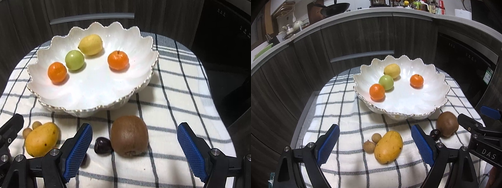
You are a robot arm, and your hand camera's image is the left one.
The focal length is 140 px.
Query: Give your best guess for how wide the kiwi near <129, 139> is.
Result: Around 2.1 inches
